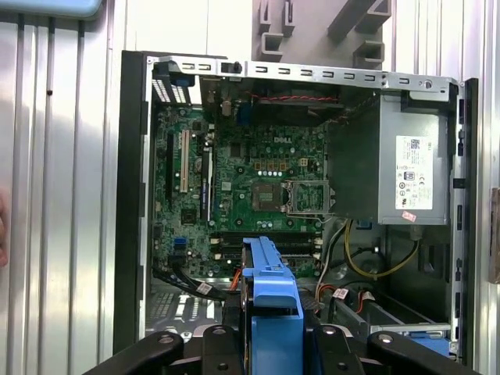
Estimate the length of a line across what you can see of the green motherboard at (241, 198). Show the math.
Physical size ~ 20.2 cm
Endpoints: (239, 266), (244, 125)
Size in pixels = sqrt((244 - 239)**2 + (266 - 125)**2) = 141 px
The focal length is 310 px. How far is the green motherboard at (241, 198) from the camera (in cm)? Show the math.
Depth = focal length * physical size / size in pixels = 310 * 20.2 / 141 = 44.4 cm
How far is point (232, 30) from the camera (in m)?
0.469
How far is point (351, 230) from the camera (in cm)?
47.6
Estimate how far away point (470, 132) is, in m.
0.323
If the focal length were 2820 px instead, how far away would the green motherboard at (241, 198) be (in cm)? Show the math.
Depth = focal length * physical size / size in pixels = 2820 * 20.2 / 141 = 404.0 cm
